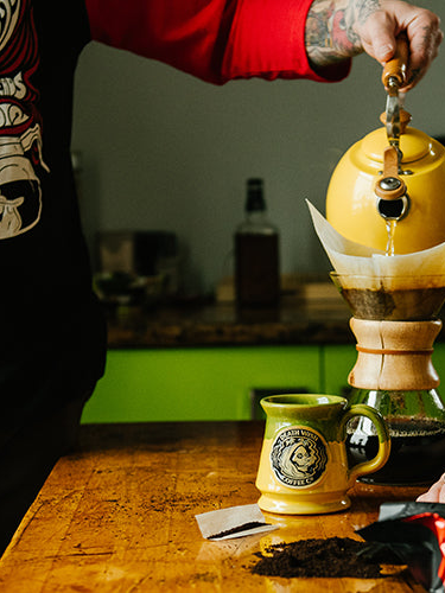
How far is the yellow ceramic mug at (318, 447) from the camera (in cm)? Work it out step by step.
Opposite edges: (259, 452), (390, 452)
Physical size ≈ 12.7 cm
Size in pixels = 390 - 259 = 131 px
Focal length ≈ 930 px
Depth = focal length · physical size / size in pixels = 930 · 12.7 / 131 = 90.2 cm
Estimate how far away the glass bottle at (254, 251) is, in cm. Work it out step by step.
Opposite edges: (255, 177), (258, 308)
Physical size ≈ 34.9 cm
Size in pixels = √((258 - 255)² + (308 - 177)²) = 131 px
Depth = focal length · physical size / size in pixels = 930 · 34.9 / 131 = 247.8 cm
